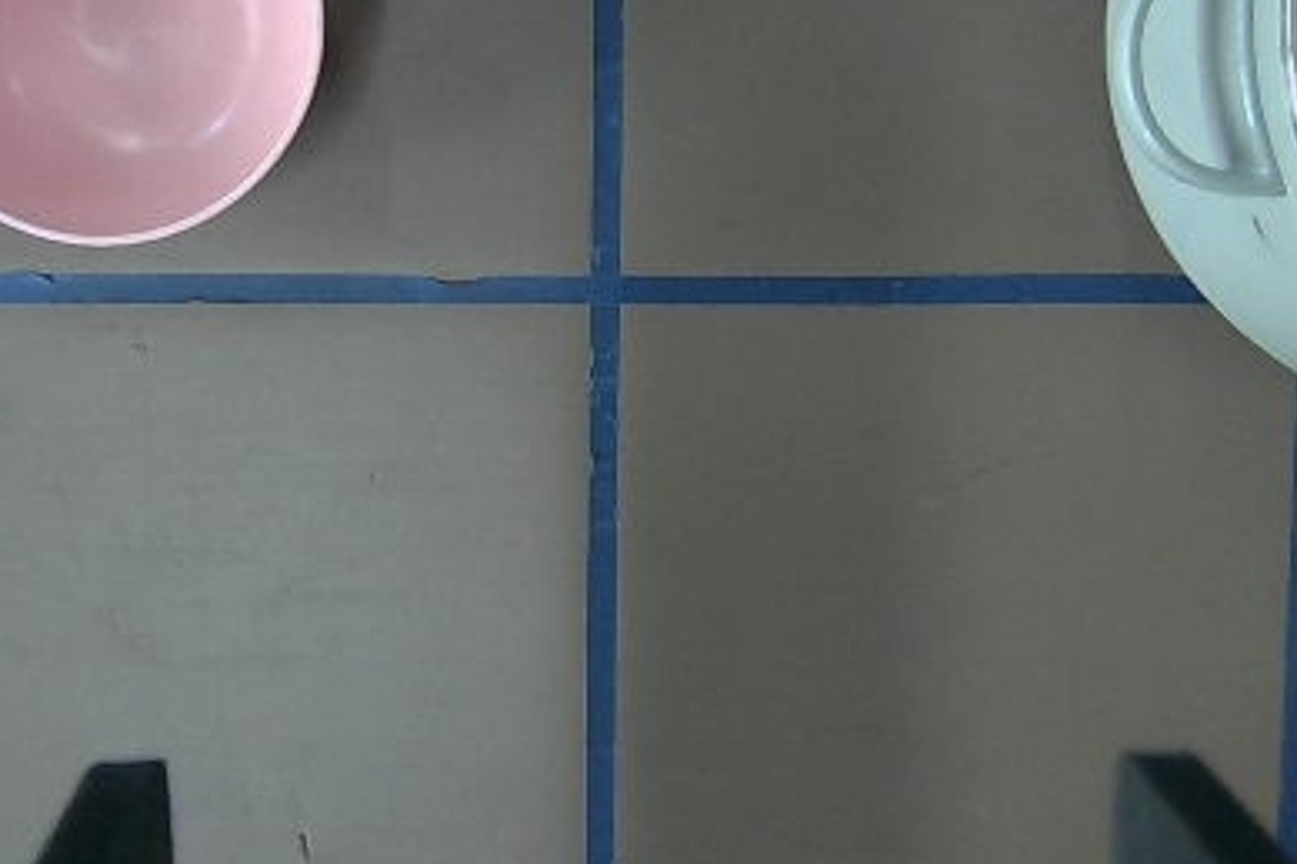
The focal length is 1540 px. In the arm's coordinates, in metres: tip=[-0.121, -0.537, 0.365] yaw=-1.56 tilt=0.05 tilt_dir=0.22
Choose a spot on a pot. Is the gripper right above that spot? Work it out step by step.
Pot: at (1221, 65)
Going straight down, the gripper lands at: (562, 351)
Offset right in the image ≈ 0.174 m
Offset up in the image ≈ 0.087 m
Image right, in the arm's axes = (cos(yaw), sin(yaw)) = (cos(-1.56), sin(-1.56)) = (0.011, -1.000)
Image up, in the arm's axes = (-sin(yaw), cos(yaw)) = (1.000, 0.011)
Move = offset right × image right + offset up × image up = 0.174 × (0.011, -1.000) + 0.087 × (1.000, 0.011) = (0.089, -0.173) m
New position = tip + move = (-0.121, -0.537) + (0.089, -0.173) = (-0.032, -0.710) m
Distance to move = √(0.089² + (-0.173)²) = 0.195 m
Lined up (within 0.02 m)? 0.195 ≥ 0.02, so no
